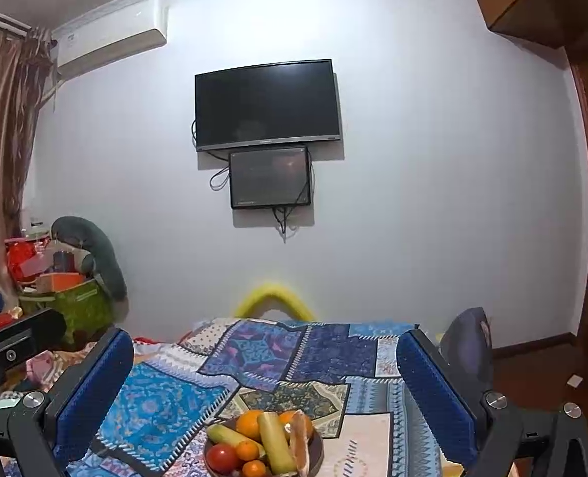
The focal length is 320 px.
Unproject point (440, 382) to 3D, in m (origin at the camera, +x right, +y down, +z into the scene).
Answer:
(0.050, 0.047, 0.089)

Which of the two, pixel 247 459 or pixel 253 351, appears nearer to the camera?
pixel 247 459

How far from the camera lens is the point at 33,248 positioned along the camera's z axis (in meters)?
1.430

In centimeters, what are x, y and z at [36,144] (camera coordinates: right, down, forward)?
(-183.8, -70.9, 164.2)

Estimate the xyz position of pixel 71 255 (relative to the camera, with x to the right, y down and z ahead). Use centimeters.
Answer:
(-122.9, 8.9, 144.2)

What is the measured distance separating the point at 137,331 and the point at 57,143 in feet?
4.592

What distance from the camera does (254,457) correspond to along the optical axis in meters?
0.377

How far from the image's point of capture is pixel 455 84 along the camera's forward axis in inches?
56.30

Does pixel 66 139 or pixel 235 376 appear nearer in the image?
pixel 235 376

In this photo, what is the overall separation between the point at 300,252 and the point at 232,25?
1.344 m

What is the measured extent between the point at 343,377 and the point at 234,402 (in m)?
0.250

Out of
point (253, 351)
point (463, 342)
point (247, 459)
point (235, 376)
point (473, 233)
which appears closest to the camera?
point (247, 459)

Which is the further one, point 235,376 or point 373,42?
point 373,42

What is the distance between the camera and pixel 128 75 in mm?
1560

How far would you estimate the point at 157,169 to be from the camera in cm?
160.3

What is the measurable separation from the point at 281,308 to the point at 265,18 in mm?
1614

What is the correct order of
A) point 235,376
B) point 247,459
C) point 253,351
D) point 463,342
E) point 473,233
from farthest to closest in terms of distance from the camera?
point 473,233 → point 463,342 → point 253,351 → point 235,376 → point 247,459

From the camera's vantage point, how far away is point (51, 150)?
1.637 meters

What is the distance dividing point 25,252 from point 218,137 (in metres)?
1.312

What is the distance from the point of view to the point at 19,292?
4.078 ft

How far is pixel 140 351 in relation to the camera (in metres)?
0.971

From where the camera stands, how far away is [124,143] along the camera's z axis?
1.601 metres

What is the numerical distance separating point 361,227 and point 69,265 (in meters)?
1.579
